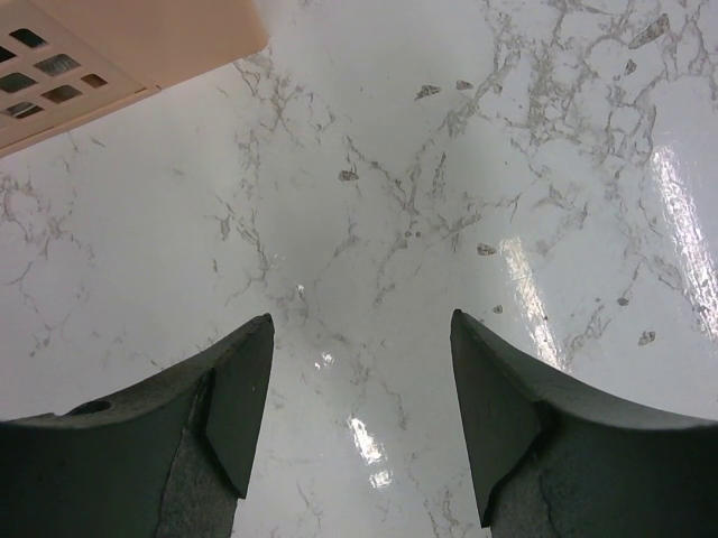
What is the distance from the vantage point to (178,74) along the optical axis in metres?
0.228

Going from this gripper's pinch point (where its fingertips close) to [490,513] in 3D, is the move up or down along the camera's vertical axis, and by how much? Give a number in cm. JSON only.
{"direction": "down", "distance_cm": 4.0}

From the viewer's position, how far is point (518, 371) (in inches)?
3.67

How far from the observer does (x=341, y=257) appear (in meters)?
0.241

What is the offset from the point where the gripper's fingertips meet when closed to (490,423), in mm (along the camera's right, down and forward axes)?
(31, 17, -46)

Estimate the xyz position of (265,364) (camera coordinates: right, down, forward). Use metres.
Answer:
(-0.031, 0.030, 0.137)

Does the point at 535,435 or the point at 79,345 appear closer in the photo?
the point at 535,435

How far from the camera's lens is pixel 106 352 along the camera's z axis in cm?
24.2

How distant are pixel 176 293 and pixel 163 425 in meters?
0.186

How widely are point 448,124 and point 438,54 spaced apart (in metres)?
0.038

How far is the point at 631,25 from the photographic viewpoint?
0.237 meters

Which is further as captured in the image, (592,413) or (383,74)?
(383,74)

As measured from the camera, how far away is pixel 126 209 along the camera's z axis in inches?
9.39

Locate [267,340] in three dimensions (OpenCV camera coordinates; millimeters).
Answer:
(-31, 22, 140)

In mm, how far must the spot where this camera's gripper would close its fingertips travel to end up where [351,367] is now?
101

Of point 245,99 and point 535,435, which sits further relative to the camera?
point 245,99

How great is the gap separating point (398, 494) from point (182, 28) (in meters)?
0.261

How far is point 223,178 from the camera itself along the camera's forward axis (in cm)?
23.8

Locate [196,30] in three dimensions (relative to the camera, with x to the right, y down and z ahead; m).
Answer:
(-0.077, -0.110, 0.199)

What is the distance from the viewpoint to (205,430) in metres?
0.086

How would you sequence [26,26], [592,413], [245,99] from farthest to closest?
[245,99] > [26,26] > [592,413]

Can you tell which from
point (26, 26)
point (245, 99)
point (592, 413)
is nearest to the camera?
point (592, 413)

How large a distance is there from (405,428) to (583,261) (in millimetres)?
136

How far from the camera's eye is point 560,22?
237 millimetres

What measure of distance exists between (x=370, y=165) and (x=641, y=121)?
151mm

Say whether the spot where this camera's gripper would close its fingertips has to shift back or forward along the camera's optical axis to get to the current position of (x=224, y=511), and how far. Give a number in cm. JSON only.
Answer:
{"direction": "back", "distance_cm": 5.1}

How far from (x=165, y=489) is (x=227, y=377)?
0.032 m
